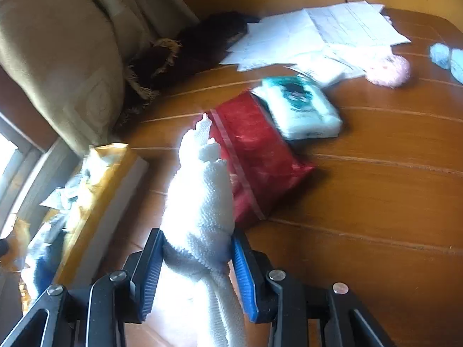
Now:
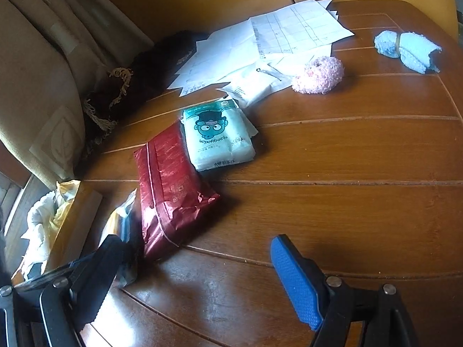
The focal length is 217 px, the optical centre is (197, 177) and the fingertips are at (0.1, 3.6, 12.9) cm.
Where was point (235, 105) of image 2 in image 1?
[314, 83]
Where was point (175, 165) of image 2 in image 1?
[258, 131]
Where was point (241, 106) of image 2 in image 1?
[318, 85]
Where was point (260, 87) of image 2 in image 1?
[334, 72]
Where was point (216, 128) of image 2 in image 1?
[303, 100]
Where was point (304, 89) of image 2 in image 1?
[377, 80]
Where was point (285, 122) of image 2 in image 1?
[360, 107]
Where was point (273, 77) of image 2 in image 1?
[344, 64]
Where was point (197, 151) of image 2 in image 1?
[289, 118]
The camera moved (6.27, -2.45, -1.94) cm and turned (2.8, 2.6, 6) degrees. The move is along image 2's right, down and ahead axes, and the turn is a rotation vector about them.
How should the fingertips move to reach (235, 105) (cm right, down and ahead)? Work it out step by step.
Same point in image 1: (314, 83)
Lens distortion: too large to triangulate
Depth by eye ≈ 21.4 cm
Right of the camera ≈ 3.9 cm
Down from the camera ≈ -7.5 cm
From the fingertips = (right, down, depth) − fingertips = (3.9, -7.5, 21.4) − (0.1, 3.6, 12.9) = (3.8, -11.1, 8.5) cm
Between the fingers? no
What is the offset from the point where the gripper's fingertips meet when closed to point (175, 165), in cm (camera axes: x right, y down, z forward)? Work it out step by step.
Same point in image 1: (258, 131)
Lens distortion: small
With the camera's turn undone = (258, 131) rotated by (-2.8, -2.6, -6) degrees = (243, 137)
Disparity in x = 243 − 175 = 68 px
Pixels from centre = 243 − 197 = 46 px
Depth = (focal length × move right − pixels from centre × move ahead) ÷ disparity = (217 × 6.27 − 46 × (-1.94)) ÷ 68 = (1360.59 − (-89.24)) ÷ 68 = 1449.83 ÷ 68 = 21.3 cm
Right of the camera = (x − centre x) × depth ÷ focal length = (175 − 197) × 21.3 ÷ 217 = -2.2 cm
Down from the camera = (y − centre y) × depth ÷ focal length = (165 − 177) × 21.3 ÷ 217 = -1.2 cm
From the fingertips = (right, down, depth) − fingertips = (-2.2, -1.2, 21.3) − (0.1, 3.6, 12.9) = (-2.3, -4.8, 8.4) cm
Between the fingers? no
